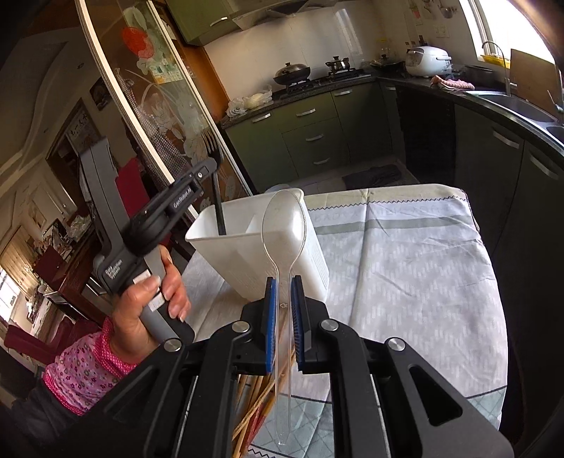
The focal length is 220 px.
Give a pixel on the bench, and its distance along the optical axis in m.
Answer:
(405, 268), 0.273 m

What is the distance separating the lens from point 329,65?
136.4cm

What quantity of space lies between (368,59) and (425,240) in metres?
2.132

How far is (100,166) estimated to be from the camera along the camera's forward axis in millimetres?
115

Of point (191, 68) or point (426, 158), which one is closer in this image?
point (426, 158)

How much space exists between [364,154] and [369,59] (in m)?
1.029

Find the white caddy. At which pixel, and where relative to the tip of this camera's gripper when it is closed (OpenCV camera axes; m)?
[247, 243], offset (-0.034, -0.026, 0.083)

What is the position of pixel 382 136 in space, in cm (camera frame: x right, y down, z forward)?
(84.6, -79.6, 152.9)

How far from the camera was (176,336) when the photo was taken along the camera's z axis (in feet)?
0.596

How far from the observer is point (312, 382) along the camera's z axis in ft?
0.703

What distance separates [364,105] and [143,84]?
1484 mm

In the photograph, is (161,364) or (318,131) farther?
(318,131)

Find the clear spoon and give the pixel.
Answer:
(284, 226)

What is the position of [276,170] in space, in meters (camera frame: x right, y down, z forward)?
(-0.032, -0.533, 1.805)

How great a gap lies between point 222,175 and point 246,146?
39.4 centimetres

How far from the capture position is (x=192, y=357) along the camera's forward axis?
0.066 metres

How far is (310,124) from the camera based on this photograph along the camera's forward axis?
151.2cm

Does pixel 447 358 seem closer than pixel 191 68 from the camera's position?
Yes

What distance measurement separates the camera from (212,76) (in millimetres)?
1566

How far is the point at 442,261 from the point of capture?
251 millimetres
